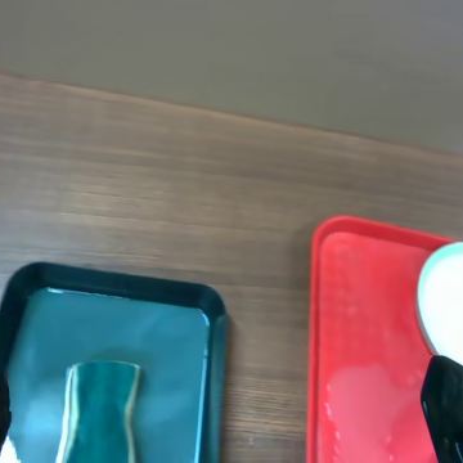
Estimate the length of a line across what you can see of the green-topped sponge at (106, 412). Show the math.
True size ≈ 5.0 cm
Opposite edges: (65, 410), (130, 414)
Size in the image = √((130 - 65)² + (414 - 410)²) = 65 px
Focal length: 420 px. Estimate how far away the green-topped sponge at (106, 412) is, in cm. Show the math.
Depth = focal length × true size / size in the image = 420 × 5.0 / 65 = 32.3 cm
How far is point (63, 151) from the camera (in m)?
0.468
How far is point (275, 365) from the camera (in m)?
0.387
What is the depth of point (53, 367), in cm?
35.0
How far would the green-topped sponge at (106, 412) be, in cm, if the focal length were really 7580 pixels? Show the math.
Depth = focal length × true size / size in the image = 7580 × 5.0 / 65 = 583.1 cm
